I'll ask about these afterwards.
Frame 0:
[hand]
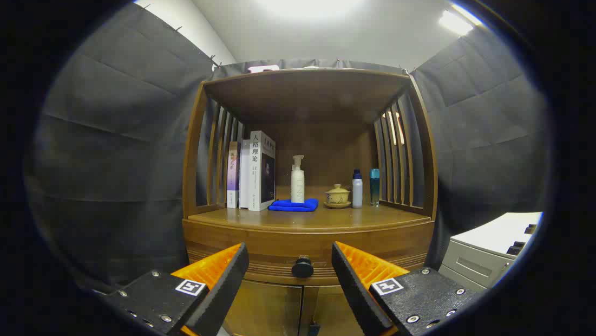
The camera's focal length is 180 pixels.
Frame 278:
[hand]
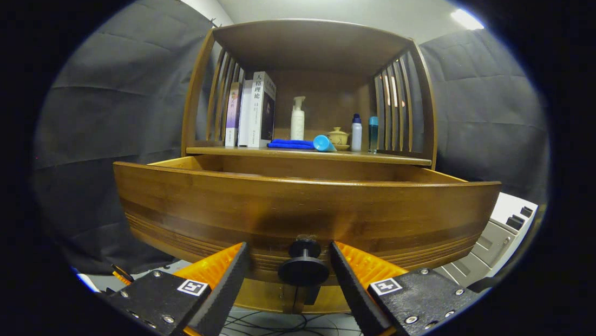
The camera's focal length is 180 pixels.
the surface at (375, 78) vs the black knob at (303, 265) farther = The surface at (375, 78)
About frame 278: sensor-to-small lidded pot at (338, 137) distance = 53.9 centimetres
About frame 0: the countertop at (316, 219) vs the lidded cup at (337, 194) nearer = The countertop
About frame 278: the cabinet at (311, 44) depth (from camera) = 40.9 centimetres
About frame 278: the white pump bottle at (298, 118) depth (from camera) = 54.6 centimetres
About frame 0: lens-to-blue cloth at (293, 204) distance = 50.6 centimetres
